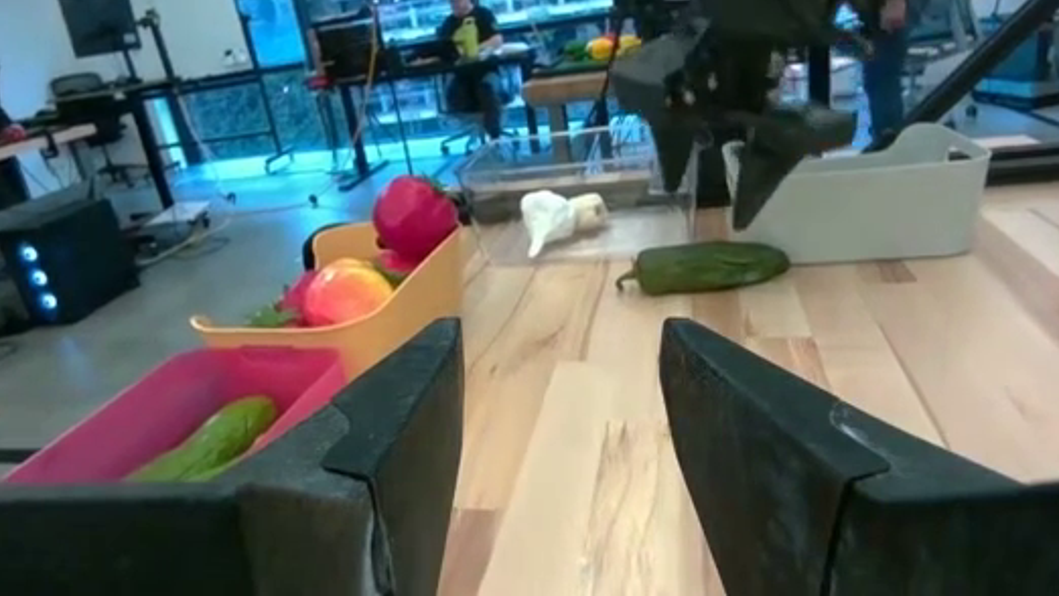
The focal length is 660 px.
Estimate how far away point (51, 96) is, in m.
4.121
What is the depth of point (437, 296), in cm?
50.7
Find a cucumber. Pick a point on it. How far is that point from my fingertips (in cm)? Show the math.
Where the fingertips would meet: at (562, 353), depth ≈ 11.0 cm
Cucumber: at (713, 264), depth ≈ 53.3 cm
Forward = object depth − fingertip depth = 53.3 − 11.0 = 42.3 cm
Right of the fingertips ≈ 16.2 cm
Down from the fingertips ≈ 0.2 cm
Straight-line distance = √(forward² + right² + down²) = √(42.3² + 16.2² + 0.2²) = 45.3 cm
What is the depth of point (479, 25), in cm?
387.0
